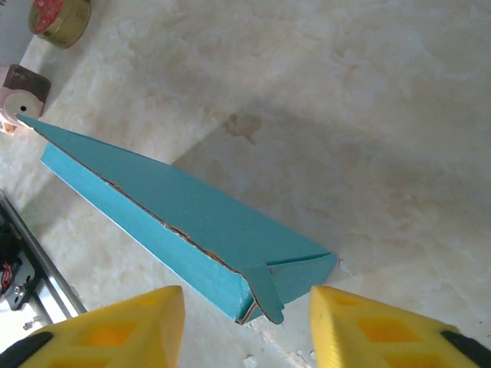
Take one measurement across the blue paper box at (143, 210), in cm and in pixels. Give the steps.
True size ≈ 20.5 cm
Edge pixels: (43, 155), (300, 295)
Apparent size = √((300 - 43)² + (295 - 155)²) = 293 px
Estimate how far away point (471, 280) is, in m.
0.197
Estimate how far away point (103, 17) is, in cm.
45.6
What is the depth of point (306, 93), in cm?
27.7
